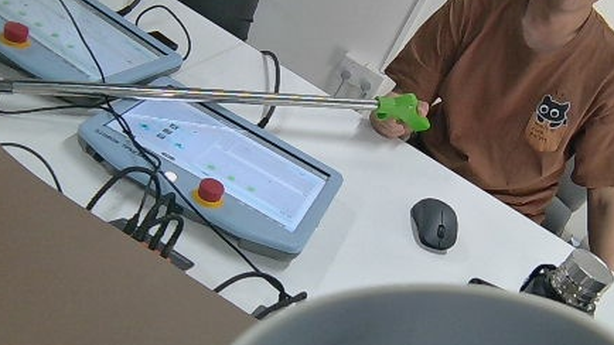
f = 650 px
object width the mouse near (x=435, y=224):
68 mm.
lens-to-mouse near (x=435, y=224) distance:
974 mm.
